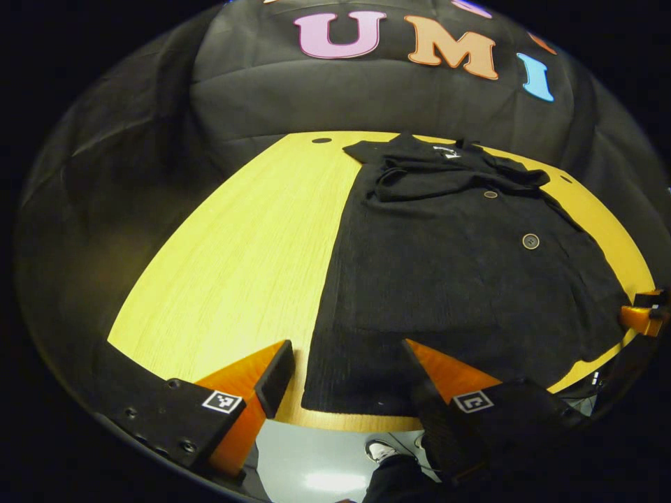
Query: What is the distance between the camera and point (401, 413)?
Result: 9.6 cm.
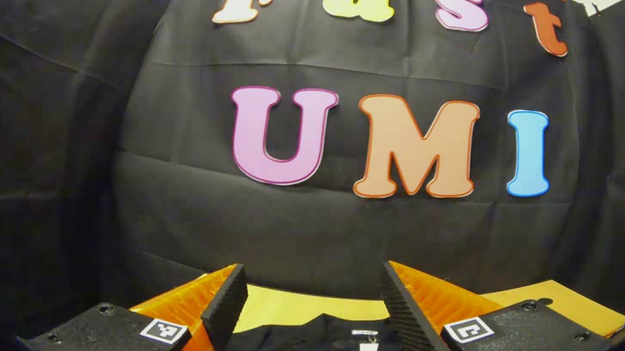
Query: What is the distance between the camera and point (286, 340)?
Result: 44.1 cm.
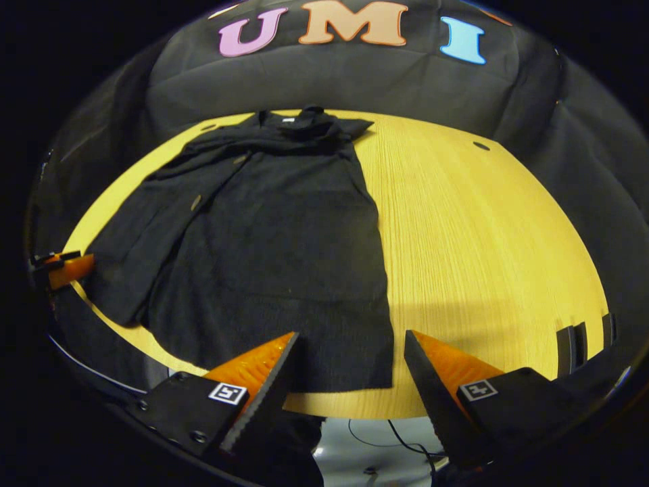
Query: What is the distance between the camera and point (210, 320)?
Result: 15.0 cm.
